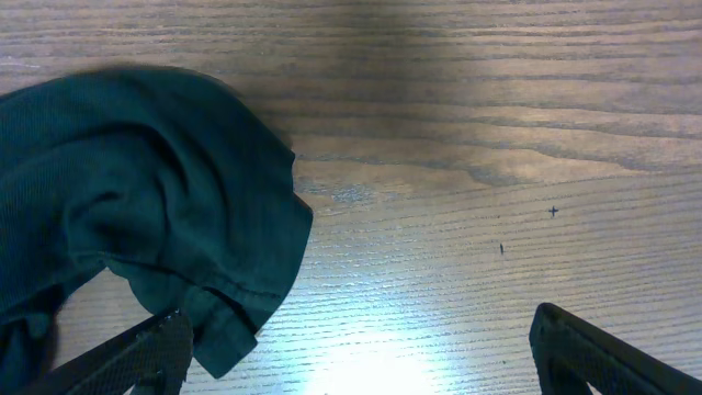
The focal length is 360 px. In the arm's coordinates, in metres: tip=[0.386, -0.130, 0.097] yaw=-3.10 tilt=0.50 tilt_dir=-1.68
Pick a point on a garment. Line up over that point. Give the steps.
Garment: at (147, 193)
Spot straight below the gripper: (336, 265)
Offset right in the image: about -0.092 m
Offset up in the image: about 0.038 m
Image right, in the arm's axes = (cos(yaw), sin(yaw)) = (cos(-3.10), sin(-3.10)) = (-0.999, -0.042)
Image up, in the arm's axes = (-sin(yaw), cos(yaw)) = (0.042, -0.999)
Move = offset right * image right + offset up * image up = -0.092 * (-0.999, -0.042) + 0.038 * (0.042, -0.999) = (0.094, -0.034) m
Goal = tip + move = (0.386, -0.130) + (0.094, -0.034) = (0.480, -0.164) m
Distance to move = sqrt(0.094^2 + (-0.034)^2) = 0.100 m
Lined up before the move (within 0.02 m)? 0.100 >= 0.02, so no
